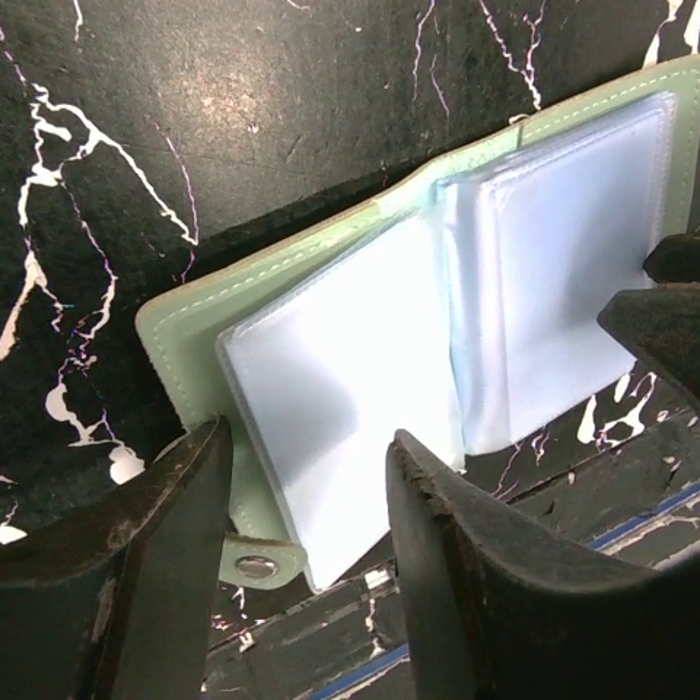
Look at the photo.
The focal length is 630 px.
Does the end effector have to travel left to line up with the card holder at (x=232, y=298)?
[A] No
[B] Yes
[B] Yes
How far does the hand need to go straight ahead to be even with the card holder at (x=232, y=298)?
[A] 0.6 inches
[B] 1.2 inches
[A] 0.6 inches
